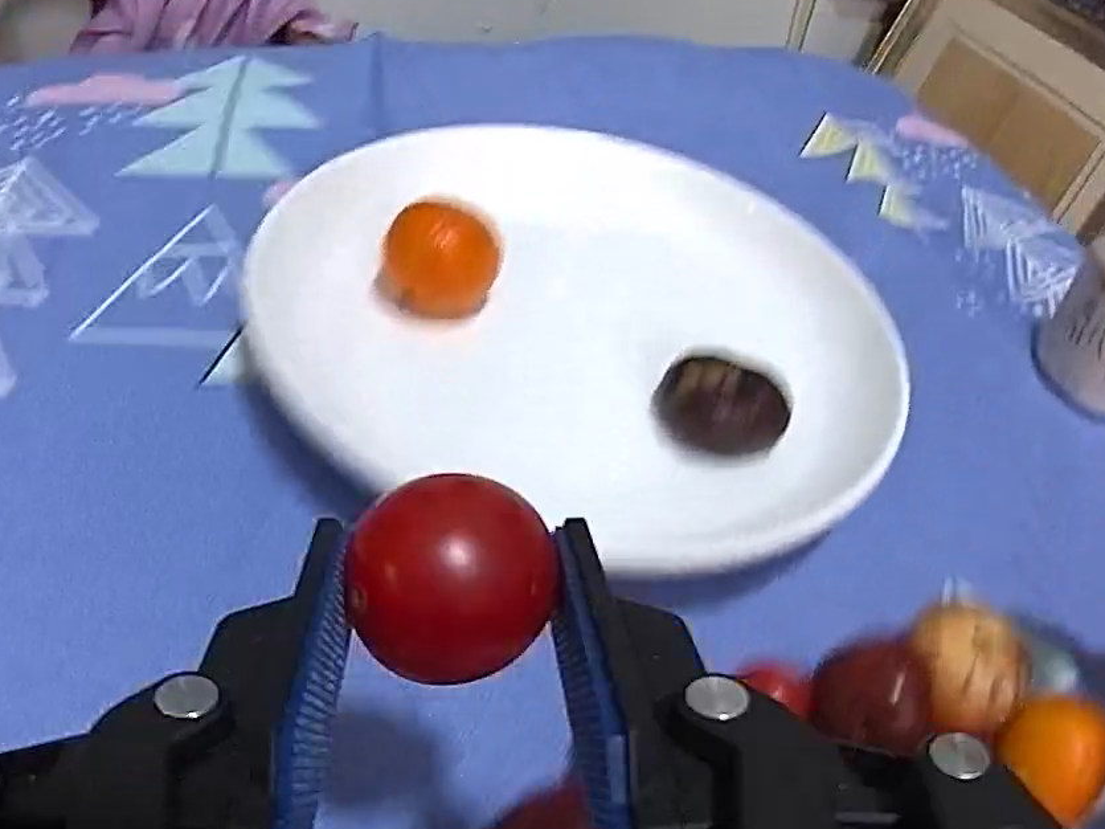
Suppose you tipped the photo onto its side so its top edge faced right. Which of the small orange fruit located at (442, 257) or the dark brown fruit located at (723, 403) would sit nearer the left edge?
the dark brown fruit
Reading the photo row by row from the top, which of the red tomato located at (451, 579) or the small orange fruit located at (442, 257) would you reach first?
the small orange fruit
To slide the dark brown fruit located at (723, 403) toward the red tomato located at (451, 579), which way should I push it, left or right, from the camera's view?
left
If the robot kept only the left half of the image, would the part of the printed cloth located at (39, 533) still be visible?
yes
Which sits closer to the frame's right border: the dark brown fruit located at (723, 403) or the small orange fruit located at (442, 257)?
the dark brown fruit
